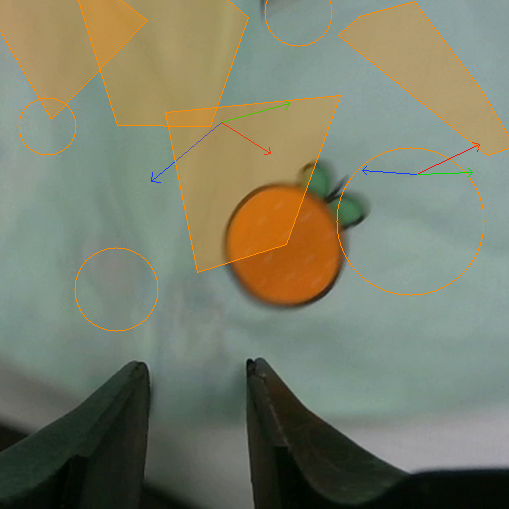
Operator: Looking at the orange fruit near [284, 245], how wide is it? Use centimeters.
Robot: Best guess: 5.6 cm.
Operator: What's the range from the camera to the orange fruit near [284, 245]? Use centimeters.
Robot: 21.6 cm.
